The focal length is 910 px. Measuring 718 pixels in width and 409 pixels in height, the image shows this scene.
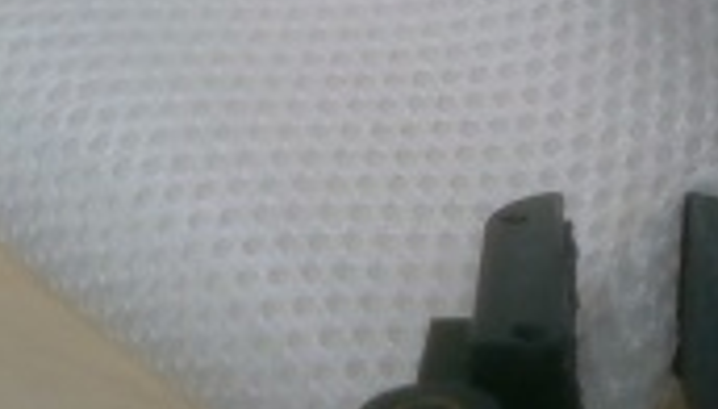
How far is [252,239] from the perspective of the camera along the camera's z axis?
128 millimetres

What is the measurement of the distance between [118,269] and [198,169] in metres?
0.02

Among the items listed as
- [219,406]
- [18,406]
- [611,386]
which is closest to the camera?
[611,386]

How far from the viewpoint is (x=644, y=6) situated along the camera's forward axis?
0.429 feet

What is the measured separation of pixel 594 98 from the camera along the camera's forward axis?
0.411ft

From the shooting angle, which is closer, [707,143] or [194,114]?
[707,143]

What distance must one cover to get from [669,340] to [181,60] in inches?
3.31

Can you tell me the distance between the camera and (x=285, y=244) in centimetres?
12.7

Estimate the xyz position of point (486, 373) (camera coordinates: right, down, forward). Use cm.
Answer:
(1.1, 1.4, 7.5)

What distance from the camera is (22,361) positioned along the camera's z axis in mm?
163

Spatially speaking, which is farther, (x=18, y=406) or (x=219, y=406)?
(x=18, y=406)

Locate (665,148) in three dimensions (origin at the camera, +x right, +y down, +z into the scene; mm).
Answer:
(42, -8, 118)

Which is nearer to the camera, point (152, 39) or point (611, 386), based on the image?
point (611, 386)

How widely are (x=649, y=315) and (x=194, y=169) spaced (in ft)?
0.22

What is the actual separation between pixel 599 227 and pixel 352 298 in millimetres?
33

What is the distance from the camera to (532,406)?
7.5 centimetres

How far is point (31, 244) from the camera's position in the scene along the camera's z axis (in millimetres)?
156

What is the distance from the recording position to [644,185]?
0.378 feet

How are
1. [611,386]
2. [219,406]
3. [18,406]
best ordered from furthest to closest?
[18,406]
[219,406]
[611,386]

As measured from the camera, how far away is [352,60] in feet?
0.46

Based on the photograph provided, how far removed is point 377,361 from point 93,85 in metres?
0.06

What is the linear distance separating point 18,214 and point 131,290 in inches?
1.12

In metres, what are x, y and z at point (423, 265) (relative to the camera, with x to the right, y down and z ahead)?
(0.009, 0.008, 0.120)
